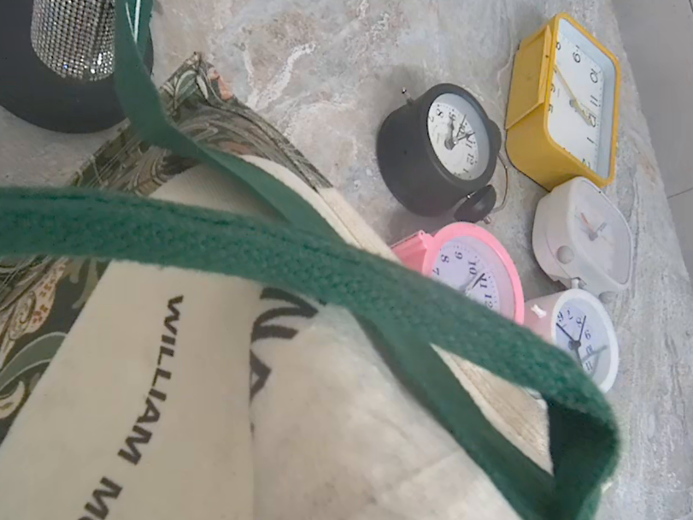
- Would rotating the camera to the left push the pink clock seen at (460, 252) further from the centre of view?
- yes
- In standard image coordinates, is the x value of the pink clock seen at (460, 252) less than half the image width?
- no
